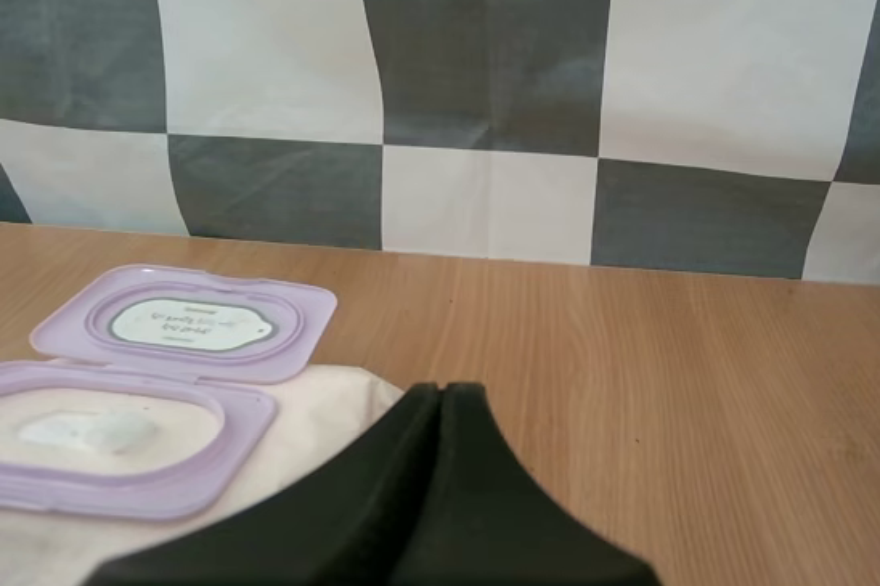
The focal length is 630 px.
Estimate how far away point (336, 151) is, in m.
0.449
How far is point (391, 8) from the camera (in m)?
0.392
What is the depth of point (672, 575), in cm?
25.0
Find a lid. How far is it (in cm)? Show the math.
Pixel: (169, 321)
Edge pixels: (59, 308), (317, 341)
Apparent span = √((317 − 59)² + (341 − 308)²) = 260 px
Actual span ≈ 11.0 cm
Depth = focal length × actual span / apparent span = 630 × 11.0 / 260 = 26.7 cm
